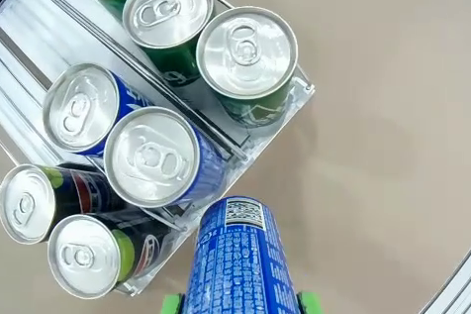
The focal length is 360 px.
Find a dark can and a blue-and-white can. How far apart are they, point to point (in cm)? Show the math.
Dark can: pixel (97, 251), depth ~ 19.9 cm
Blue-and-white can: pixel (88, 98), depth ~ 18.0 cm
Gap across the image ~ 8.6 cm
Depth gap = 19.9 - 18.0 = 1.9 cm
Straight-line distance = sqrt(gap across the image**2 + depth gap**2) = sqrt(8.6**2 + 1.9**2) = 8.8 cm
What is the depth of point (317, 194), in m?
0.313
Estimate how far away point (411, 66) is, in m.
0.302
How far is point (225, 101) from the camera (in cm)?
20.1
